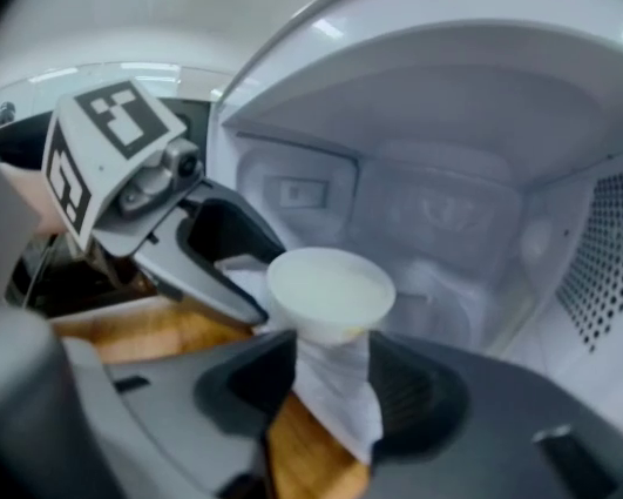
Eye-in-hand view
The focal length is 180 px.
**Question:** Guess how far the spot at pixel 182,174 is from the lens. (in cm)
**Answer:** Close to 11.0 cm.

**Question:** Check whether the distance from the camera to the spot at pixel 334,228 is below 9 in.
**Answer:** No.

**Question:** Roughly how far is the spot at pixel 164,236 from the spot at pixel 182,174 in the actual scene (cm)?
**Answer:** My estimate is 4.7 cm.

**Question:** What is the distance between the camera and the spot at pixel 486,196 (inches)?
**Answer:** Looks like 6.9 in.

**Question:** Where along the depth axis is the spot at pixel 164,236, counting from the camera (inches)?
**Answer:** Its depth is about 3.9 in.

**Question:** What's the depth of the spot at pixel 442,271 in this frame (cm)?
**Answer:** 25.0 cm or so.

